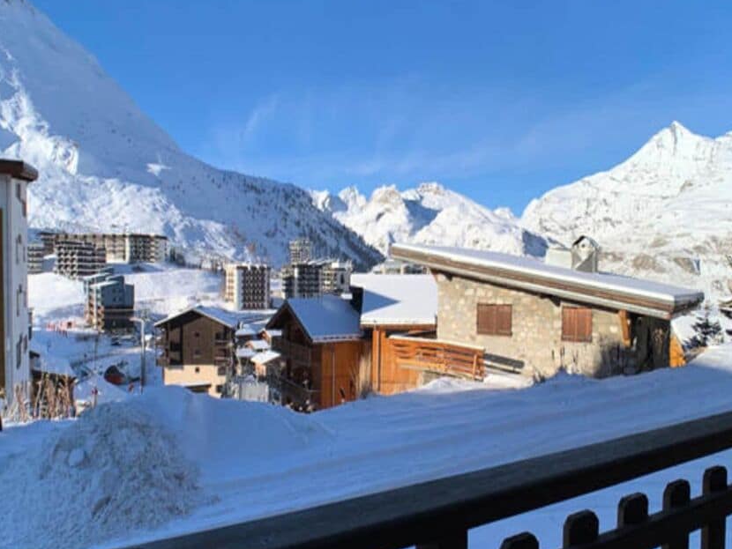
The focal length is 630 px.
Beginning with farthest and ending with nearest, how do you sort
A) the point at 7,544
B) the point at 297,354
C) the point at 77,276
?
1. the point at 77,276
2. the point at 297,354
3. the point at 7,544

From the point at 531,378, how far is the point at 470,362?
1485 mm

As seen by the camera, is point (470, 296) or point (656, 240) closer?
point (470, 296)

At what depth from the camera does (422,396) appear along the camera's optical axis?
25.5 ft

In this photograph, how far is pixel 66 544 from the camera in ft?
12.2

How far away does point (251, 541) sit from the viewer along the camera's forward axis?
0.71 m

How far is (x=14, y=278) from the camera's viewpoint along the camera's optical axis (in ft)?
71.0

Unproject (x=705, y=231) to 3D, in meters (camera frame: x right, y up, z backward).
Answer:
(21.98, 2.71, -42.02)

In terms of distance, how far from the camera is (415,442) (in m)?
5.40

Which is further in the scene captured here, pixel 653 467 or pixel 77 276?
pixel 77 276

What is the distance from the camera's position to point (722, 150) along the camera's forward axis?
2777 inches

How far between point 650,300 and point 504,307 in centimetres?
305

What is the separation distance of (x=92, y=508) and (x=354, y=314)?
14.3 m

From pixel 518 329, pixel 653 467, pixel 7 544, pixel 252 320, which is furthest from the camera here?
pixel 252 320

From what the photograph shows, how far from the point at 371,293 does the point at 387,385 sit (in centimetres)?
278

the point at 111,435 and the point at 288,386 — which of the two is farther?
the point at 288,386

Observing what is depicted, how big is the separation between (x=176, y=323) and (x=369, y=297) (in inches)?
575

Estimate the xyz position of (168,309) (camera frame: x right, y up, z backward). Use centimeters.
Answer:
(-1533, -277, -4827)

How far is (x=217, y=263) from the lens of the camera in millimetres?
67686

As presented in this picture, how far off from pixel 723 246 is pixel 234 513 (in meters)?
39.5

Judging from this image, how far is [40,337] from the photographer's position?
123 feet

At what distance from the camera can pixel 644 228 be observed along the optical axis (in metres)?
48.3

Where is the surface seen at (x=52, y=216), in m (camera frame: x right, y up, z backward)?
(-35.92, 6.58, -71.78)
